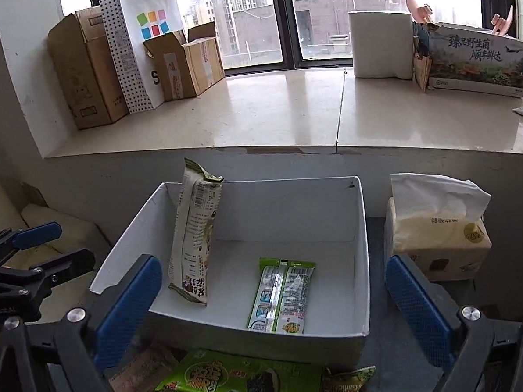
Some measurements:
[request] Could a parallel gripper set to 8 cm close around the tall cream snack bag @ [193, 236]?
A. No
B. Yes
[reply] B
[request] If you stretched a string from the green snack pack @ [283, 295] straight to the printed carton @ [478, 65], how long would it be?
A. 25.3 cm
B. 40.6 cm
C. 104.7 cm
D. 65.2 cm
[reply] D
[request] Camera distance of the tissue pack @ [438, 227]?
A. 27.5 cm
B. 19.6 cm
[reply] A
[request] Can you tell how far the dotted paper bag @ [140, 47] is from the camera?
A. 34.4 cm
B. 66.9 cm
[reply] B
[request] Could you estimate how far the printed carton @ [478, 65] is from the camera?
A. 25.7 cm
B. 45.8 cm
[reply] B
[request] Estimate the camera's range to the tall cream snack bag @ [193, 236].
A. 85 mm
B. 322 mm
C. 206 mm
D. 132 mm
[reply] B
